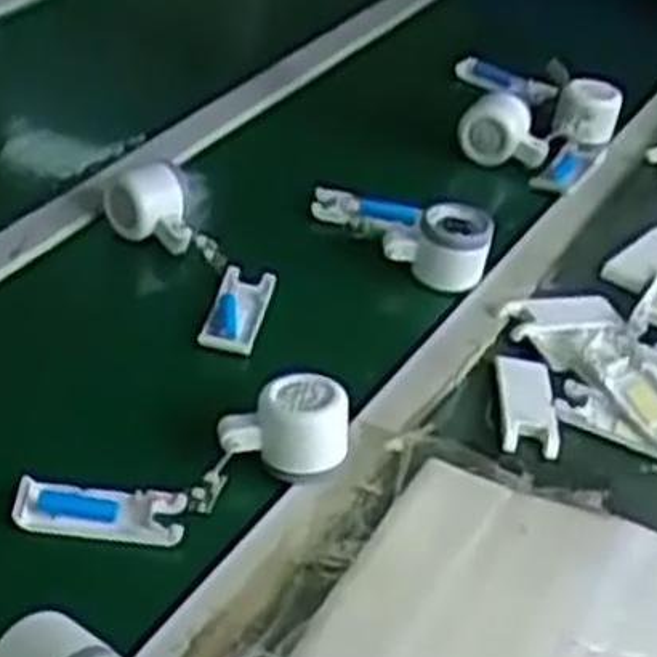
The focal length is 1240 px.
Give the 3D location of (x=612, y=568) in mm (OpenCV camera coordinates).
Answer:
(179, 152, 796)

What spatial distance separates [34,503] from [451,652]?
0.269 meters

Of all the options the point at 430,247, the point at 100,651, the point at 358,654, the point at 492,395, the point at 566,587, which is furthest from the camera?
the point at 430,247

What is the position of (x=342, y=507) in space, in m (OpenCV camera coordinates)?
(0.009, 0.115, 0.797)

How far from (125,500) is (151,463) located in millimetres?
66

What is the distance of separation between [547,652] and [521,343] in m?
0.315

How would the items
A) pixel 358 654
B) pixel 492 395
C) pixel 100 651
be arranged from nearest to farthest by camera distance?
pixel 100 651, pixel 358 654, pixel 492 395

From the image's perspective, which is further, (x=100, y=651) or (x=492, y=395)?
(x=492, y=395)

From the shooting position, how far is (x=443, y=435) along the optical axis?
875 millimetres

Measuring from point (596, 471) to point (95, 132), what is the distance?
157.4 cm

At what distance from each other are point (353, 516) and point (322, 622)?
9.7cm

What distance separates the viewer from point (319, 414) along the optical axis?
80.1cm

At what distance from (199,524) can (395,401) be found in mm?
199

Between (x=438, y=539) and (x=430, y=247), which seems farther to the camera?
(x=430, y=247)

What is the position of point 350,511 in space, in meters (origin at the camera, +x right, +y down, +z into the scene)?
(0.014, 0.118, 0.796)

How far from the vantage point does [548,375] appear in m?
0.960

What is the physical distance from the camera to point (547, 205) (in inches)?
48.29

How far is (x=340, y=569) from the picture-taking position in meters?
0.747

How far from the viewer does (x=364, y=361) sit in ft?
3.705

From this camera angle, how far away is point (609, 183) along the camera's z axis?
1.242 m

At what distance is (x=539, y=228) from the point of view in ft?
3.809

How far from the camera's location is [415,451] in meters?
0.857

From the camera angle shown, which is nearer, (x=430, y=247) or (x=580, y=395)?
(x=580, y=395)
